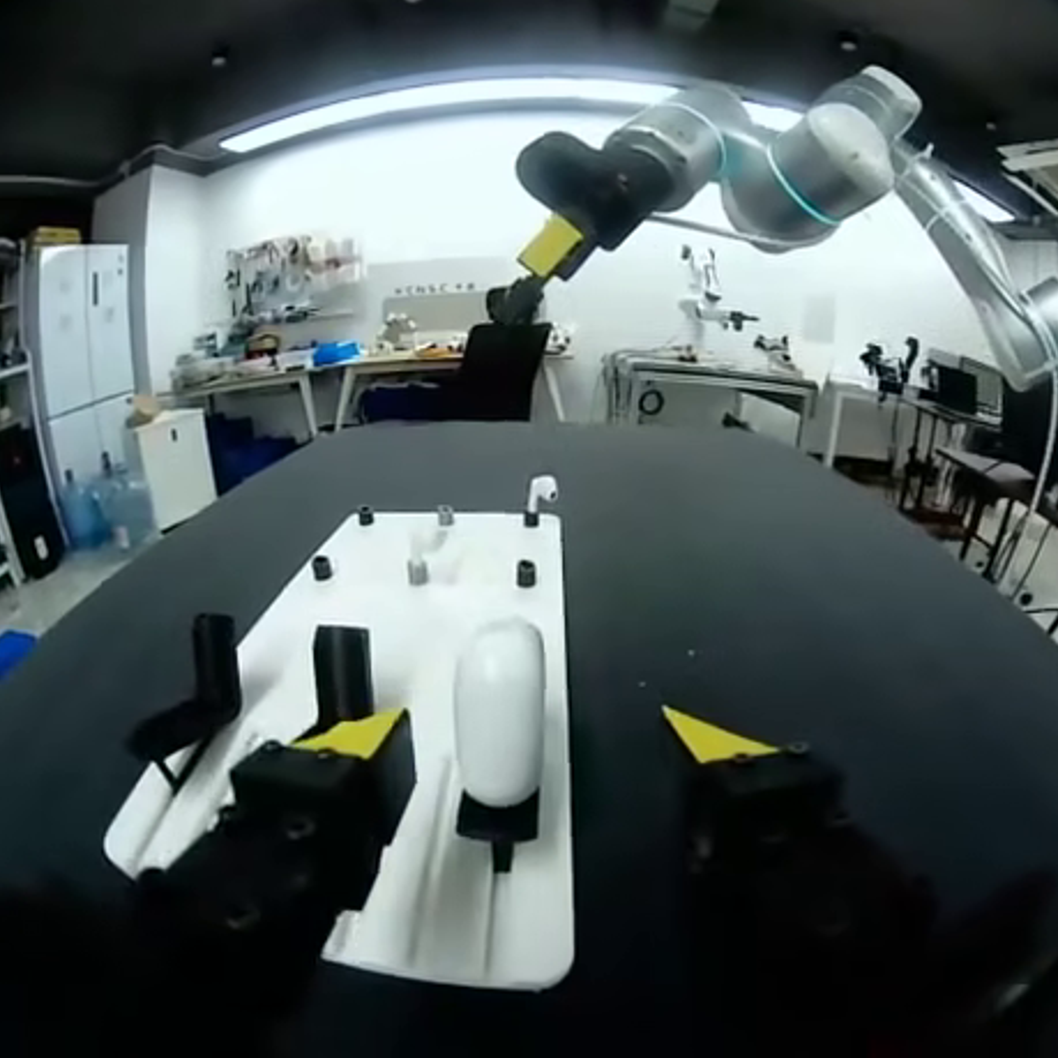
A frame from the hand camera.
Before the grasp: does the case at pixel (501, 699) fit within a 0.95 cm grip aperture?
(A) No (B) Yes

(A)

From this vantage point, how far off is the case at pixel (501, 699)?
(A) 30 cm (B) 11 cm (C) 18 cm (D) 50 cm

(B)

